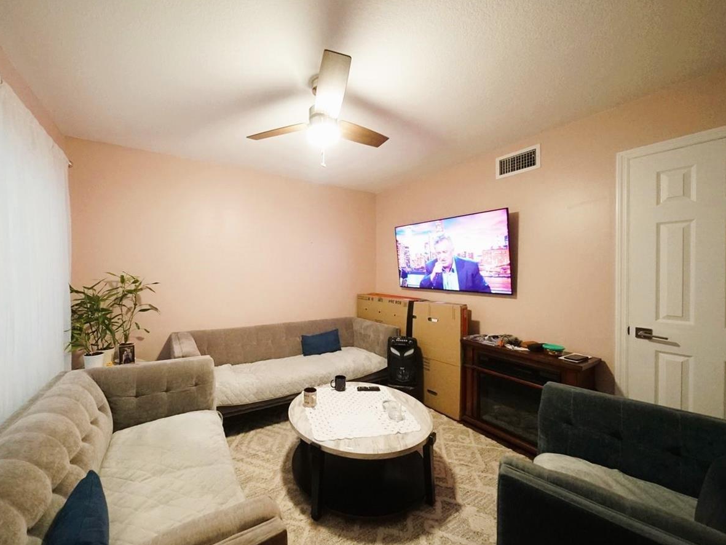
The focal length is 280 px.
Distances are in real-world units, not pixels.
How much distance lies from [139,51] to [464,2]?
158cm

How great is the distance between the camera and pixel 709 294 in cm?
207

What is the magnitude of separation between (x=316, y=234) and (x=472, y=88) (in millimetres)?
2237

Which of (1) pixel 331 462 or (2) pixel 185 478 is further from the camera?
(1) pixel 331 462

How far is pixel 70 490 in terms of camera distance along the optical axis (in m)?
0.89

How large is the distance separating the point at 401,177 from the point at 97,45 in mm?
2946

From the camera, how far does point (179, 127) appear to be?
6.58ft

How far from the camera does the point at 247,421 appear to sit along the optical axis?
2511 millimetres

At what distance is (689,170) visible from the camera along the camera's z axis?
2108mm

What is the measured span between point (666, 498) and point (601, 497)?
833 millimetres

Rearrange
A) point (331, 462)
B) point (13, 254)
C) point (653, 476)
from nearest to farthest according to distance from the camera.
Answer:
point (13, 254), point (653, 476), point (331, 462)

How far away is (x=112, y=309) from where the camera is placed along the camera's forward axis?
2179 mm

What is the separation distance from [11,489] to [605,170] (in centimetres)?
352

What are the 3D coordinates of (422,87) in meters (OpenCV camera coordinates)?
(0.31, -1.17, 1.83)

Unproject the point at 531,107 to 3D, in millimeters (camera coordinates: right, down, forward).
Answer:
(1119, -1181, 2225)

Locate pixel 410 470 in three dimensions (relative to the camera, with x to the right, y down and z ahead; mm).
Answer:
(236, 1239, 1890)

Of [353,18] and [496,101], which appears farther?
[496,101]

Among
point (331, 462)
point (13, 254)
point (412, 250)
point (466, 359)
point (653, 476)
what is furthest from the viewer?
point (412, 250)

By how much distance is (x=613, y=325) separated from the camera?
7.92ft

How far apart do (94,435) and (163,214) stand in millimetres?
2042

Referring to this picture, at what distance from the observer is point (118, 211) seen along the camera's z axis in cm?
226

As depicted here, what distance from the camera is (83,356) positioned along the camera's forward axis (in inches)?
77.5

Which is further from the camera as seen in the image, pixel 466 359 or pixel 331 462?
pixel 466 359
